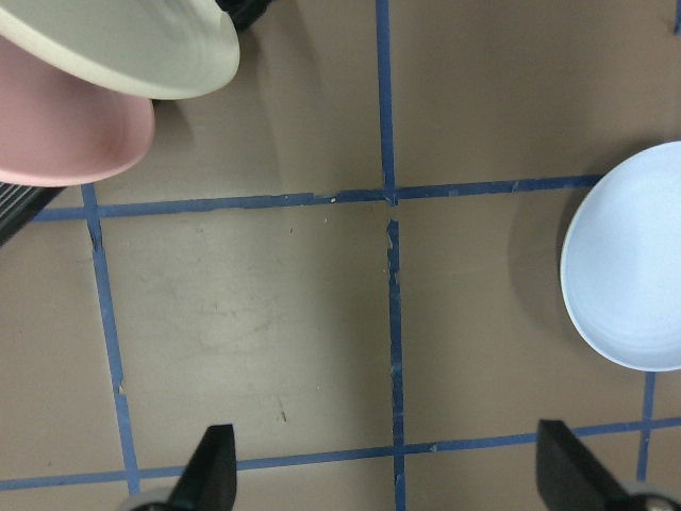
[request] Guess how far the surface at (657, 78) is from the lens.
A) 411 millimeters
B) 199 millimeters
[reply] A
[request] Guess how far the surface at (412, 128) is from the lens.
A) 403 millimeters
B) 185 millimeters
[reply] A
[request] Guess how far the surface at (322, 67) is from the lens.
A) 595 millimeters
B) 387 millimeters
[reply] B
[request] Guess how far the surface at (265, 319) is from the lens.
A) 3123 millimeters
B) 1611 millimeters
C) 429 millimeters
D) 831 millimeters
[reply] C
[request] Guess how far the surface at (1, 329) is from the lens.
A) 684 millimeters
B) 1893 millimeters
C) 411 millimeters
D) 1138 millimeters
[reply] C
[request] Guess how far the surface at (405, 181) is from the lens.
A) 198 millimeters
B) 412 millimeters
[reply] B
